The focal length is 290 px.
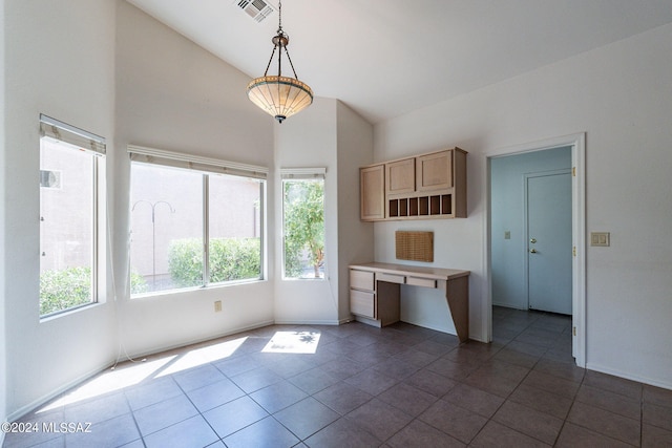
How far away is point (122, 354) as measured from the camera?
114 inches

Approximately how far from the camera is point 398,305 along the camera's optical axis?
4164 mm

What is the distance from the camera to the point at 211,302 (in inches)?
138

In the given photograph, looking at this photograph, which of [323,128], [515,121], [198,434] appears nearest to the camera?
[198,434]

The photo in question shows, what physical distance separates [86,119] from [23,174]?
755 mm

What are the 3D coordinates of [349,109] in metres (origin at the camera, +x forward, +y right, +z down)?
(4.18, 0.19, -1.62)

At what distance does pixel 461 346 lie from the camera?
3.27 m

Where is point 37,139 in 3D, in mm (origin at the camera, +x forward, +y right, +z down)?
(2164, -2195, -625)

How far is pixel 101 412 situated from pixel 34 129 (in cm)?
211

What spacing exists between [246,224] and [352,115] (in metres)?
2.13

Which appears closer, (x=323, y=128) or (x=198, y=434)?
(x=198, y=434)

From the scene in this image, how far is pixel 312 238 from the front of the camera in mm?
4090

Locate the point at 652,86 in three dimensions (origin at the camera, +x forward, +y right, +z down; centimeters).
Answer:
(242, 260, -113)

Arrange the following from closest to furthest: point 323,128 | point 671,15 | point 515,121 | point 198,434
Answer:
point 198,434
point 671,15
point 515,121
point 323,128

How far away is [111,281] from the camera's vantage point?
9.33ft

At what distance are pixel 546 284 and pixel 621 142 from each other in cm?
262

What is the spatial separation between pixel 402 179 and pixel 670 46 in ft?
8.08

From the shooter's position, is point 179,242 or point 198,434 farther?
point 179,242

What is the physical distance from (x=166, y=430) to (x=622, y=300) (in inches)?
146

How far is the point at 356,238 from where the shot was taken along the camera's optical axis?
4.23 m

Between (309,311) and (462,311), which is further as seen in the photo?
(309,311)

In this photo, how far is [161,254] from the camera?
10.6ft

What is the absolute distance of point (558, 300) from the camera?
14.3ft
